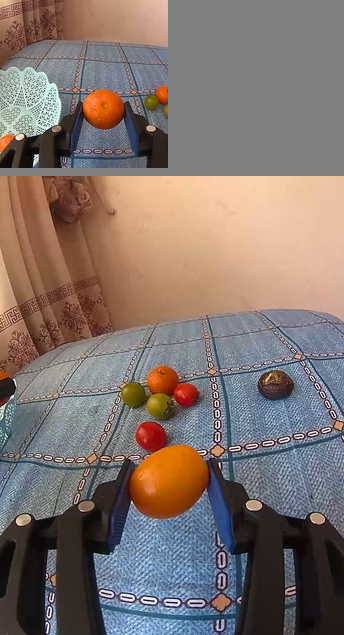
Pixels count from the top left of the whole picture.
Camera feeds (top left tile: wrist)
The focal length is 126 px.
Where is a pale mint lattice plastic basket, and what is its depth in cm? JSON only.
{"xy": [8, 103], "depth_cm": 20.0}
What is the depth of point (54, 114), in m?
0.169
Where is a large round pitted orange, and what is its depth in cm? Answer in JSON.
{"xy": [103, 108], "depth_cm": 10.3}
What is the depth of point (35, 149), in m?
0.063
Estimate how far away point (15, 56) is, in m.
0.346
